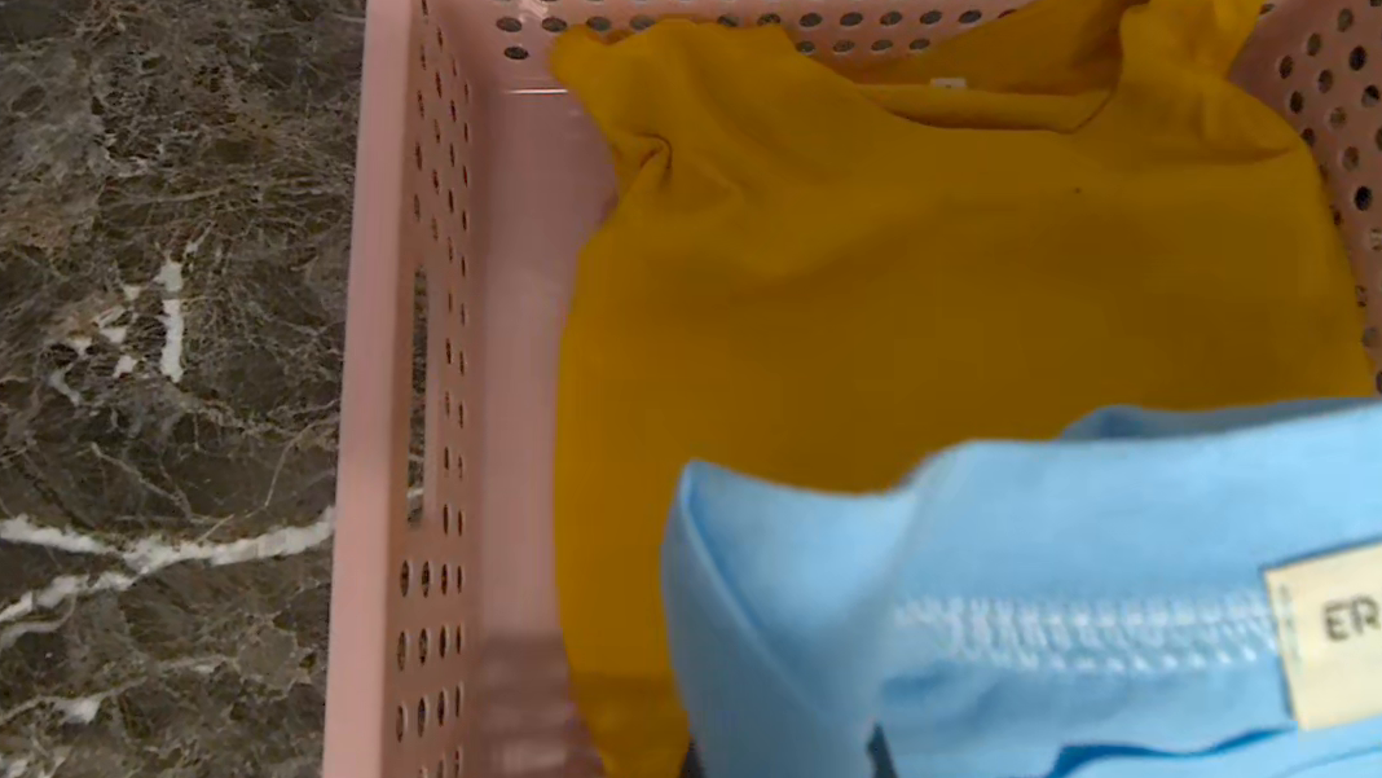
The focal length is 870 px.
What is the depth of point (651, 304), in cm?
27.8
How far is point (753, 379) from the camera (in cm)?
27.9
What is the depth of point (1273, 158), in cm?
31.3
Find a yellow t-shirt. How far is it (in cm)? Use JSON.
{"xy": [987, 240], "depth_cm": 29.7}
